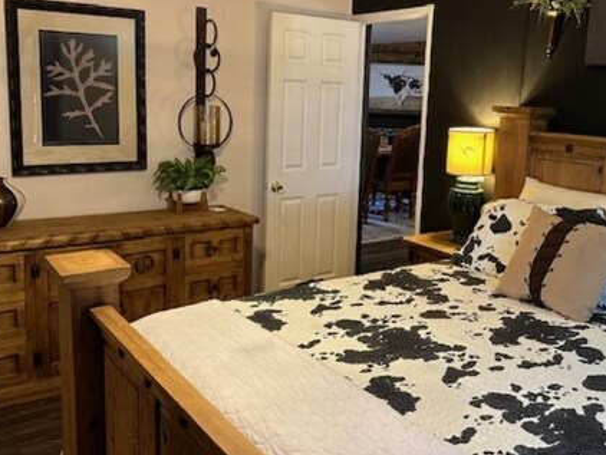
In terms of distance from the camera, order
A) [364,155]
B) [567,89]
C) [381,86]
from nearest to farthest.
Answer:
[567,89] < [364,155] < [381,86]

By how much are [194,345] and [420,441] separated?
79cm

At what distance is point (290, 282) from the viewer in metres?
4.55

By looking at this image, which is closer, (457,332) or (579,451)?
(579,451)

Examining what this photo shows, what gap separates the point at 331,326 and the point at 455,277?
842 mm

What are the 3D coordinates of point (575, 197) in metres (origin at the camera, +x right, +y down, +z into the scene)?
(1.28, -0.14, 2.98)

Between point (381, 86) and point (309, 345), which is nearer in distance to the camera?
point (309, 345)

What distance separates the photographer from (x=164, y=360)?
1.75m

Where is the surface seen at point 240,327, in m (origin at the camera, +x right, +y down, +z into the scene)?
(-0.20, 0.32, 2.14)

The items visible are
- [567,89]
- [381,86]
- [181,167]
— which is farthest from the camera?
[381,86]

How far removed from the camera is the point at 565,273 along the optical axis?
242 cm

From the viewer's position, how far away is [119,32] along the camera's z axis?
11.9ft

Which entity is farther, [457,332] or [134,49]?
[134,49]

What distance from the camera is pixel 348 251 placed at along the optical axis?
189 inches

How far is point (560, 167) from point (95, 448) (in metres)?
2.49

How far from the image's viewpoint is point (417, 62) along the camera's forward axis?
8.78 m

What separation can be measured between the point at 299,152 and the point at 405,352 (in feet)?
8.37

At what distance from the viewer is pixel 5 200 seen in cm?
324

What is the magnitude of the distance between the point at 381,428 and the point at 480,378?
46 cm

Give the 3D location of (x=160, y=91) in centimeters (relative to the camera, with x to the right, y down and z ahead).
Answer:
(-85, -81, 383)

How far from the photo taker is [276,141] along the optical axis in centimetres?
428

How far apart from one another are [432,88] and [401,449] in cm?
294

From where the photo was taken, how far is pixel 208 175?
3897mm
